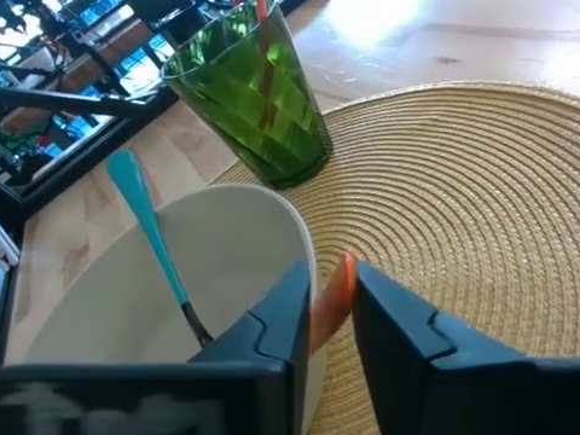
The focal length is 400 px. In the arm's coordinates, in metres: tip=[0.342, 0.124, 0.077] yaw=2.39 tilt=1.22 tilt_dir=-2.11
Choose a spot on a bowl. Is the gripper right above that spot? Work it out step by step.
Bowl: pixel (175, 352)
Where the gripper would land: (436, 393)
Error right in the image ≈ -0.145 m
Error up in the image ≈ 0.050 m
Image right, in the arm's axes = (cos(yaw), sin(yaw)) = (cos(2.39), sin(2.39)) = (-0.731, 0.683)
Image up, in the arm's axes = (-sin(yaw), cos(yaw)) = (-0.683, -0.731)
Move = error right × image right + error up × image up = -0.145 × (-0.731, 0.683) + 0.050 × (-0.683, -0.731) = (0.072, -0.136) m
Target = tip + move = (0.342, 0.124) + (0.072, -0.136) = (0.414, -0.012) m
Length of the move = √(0.072² + (-0.136)²) = 0.154 m
Lined up (within 0.02 m)? 0.154 ≥ 0.02, so no
